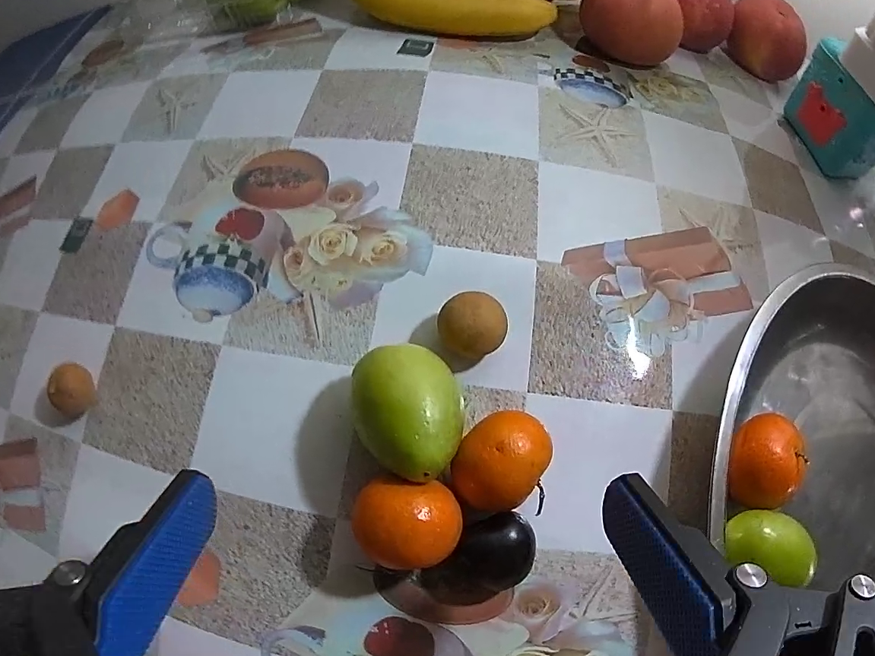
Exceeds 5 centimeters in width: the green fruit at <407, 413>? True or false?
False
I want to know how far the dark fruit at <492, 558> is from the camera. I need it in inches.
About 5.7 inches
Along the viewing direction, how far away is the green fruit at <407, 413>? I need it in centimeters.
About 14.5 centimeters
